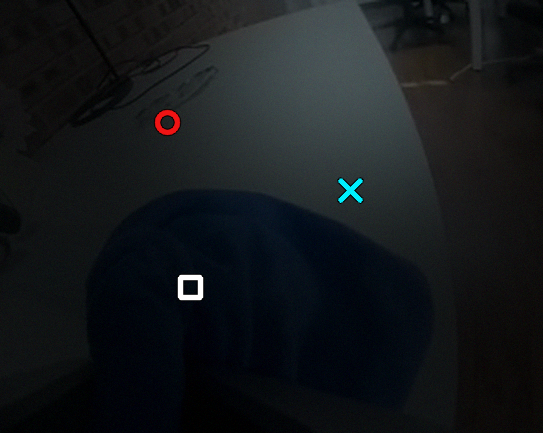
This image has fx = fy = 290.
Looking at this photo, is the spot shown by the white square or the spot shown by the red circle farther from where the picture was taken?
the spot shown by the red circle
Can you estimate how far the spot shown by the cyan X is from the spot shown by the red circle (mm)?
246 mm
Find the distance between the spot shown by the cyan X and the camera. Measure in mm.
178 mm
